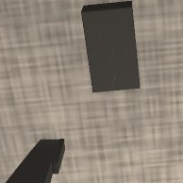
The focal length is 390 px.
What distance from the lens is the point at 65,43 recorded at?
0.884 ft

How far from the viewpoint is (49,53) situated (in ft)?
0.897

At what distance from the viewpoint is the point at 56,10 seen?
0.259 metres

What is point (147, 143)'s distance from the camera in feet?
0.984

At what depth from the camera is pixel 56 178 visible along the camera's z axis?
0.320 metres
